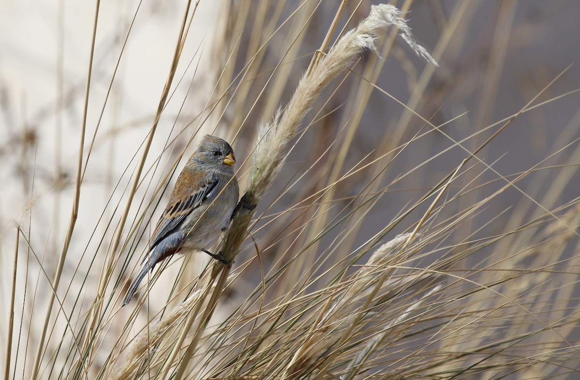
Let me know whether the bird at (195, 207) exceeds 0.1 m in width.
nope

What's the physical length of the bird at (195, 207)? In metres, please. Roughly is fine.
0.12 m

